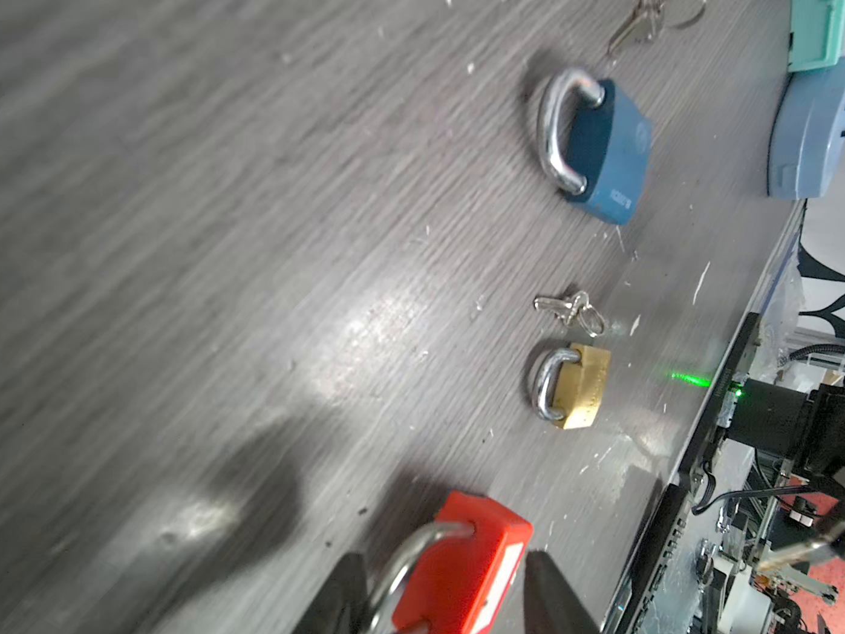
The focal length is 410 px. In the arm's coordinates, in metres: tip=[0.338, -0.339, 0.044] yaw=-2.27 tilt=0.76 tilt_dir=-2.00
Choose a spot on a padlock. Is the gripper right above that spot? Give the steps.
Padlock: at (460, 590)
Where the gripper would land: (410, 556)
Offset right in the picture ≈ 0.015 m
Offset up in the picture ≈ -0.018 m
Picture right, in the arm's axes = (cos(yaw), sin(yaw)) = (cos(-2.27), sin(-2.27)) = (-0.644, -0.765)
Picture up, in the arm's axes = (-sin(yaw), cos(yaw)) = (0.765, -0.644)
Move = offset right × picture right + offset up × picture up = 0.015 × (-0.644, -0.765) + (-0.018) × (0.765, -0.644) = (-0.023, 0.000) m
Target = tip + move = (0.338, -0.339) + (-0.023, 0.000) = (0.315, -0.339) m
Distance to move = √((-0.023)² + 0.000²) = 0.023 m
Lined up (within 0.02 m)? 0.023 ≥ 0.02, so no
